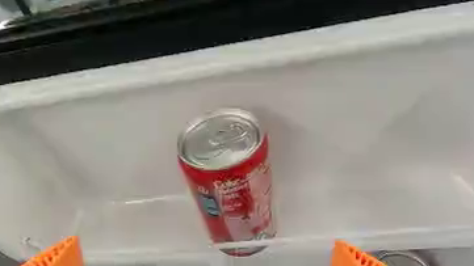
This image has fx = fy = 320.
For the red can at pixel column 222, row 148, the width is 5.0cm.
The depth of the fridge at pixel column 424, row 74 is 19.1cm.
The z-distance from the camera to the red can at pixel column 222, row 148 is 18.5cm.
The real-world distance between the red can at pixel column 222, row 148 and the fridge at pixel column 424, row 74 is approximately 13.3cm.
